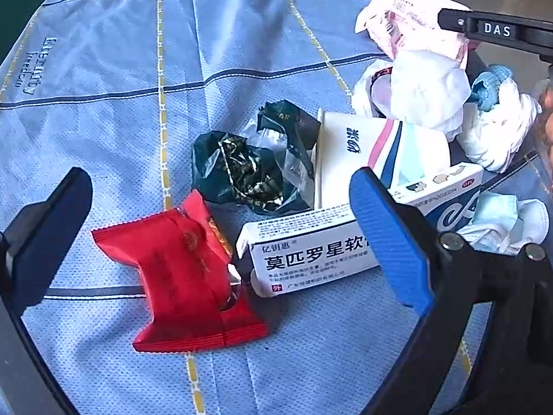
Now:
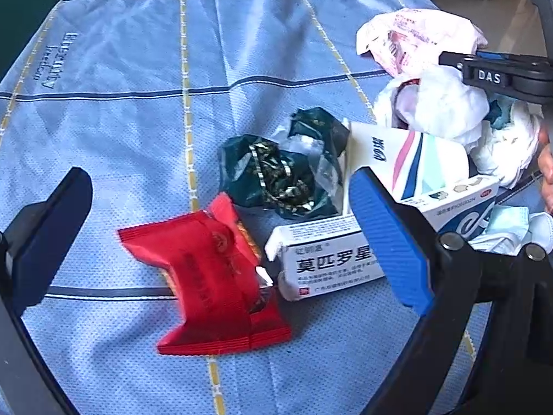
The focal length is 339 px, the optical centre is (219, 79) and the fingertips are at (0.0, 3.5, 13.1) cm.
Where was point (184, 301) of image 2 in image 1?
[152, 300]
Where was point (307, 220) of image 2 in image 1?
[277, 216]
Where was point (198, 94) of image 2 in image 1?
[173, 91]
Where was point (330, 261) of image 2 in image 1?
[299, 259]
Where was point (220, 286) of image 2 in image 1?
[188, 285]
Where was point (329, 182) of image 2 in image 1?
[296, 177]
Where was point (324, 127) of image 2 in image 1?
[289, 120]
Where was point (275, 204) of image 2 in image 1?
[245, 200]
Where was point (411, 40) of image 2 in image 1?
[409, 23]
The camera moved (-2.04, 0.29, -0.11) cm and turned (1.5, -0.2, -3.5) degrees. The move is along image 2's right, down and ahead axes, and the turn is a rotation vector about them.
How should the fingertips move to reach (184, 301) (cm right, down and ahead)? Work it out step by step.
Match in image 1: (152, 300)
Lens distortion: too large to triangulate
Estimated depth ≈ 12.6 cm
Right of the camera ≈ -1.5 cm
Down from the camera ≈ 9.9 cm
Offset = (right, down, depth) - fingertips = (-1.5, 9.9, 12.6) - (0.0, 3.5, 13.1) = (-1.5, 6.4, -0.5) cm
Would the fingertips close on that exact spot? no
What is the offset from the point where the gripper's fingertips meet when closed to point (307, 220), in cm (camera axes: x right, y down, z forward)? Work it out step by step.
Match in image 1: (277, 216)
Lens distortion: too large to triangulate
Estimated depth ≈ 17.2 cm
Right of the camera ≈ 4.9 cm
Down from the camera ≈ 7.8 cm
Offset = (right, down, depth) - fingertips = (4.9, 7.8, 17.2) - (0.0, 3.5, 13.1) = (4.9, 4.3, 4.1) cm
Would the fingertips close on that exact spot? no
